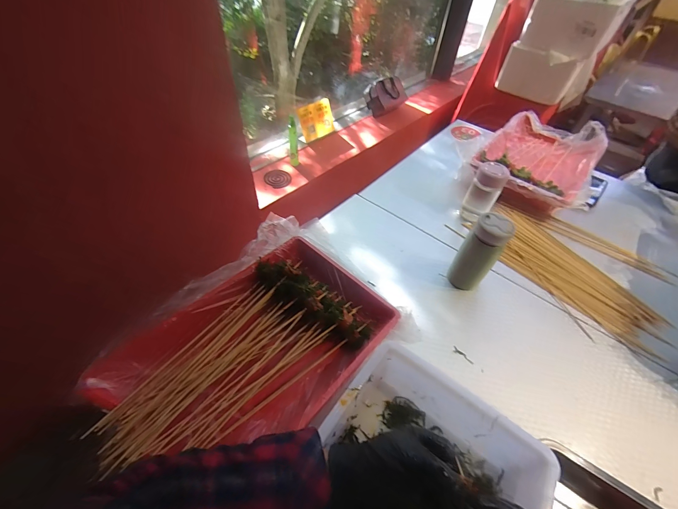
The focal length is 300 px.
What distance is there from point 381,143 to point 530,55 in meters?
0.72

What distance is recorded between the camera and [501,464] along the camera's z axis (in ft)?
1.33

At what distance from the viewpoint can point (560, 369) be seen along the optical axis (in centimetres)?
50.4

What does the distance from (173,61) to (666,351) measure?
103.3cm

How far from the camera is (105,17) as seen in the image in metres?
0.39

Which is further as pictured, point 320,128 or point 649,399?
point 320,128

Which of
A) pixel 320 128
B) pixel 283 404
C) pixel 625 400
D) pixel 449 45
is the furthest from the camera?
pixel 449 45

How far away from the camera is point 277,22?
1987mm

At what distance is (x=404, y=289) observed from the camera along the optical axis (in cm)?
60.9

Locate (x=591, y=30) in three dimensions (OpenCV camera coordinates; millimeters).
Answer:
(958, -849, 1127)

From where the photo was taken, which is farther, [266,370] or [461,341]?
[461,341]

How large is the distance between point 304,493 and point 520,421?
361 millimetres

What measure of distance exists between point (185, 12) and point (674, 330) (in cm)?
108.0

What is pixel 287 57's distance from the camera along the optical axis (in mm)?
2200

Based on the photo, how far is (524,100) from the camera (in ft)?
4.64

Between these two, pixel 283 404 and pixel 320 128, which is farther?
pixel 320 128

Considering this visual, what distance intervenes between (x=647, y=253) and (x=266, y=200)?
1094 millimetres

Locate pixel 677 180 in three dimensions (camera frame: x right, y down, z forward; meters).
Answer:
(0.967, -0.212, 0.847)

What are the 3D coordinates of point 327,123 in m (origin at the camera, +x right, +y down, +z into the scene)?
(-0.054, -0.614, 1.394)

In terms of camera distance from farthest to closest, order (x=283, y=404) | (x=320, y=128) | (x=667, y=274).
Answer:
1. (x=320, y=128)
2. (x=667, y=274)
3. (x=283, y=404)

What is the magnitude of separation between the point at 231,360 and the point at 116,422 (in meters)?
0.16

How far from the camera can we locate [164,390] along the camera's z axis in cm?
41.5

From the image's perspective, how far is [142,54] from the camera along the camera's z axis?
0.47 m
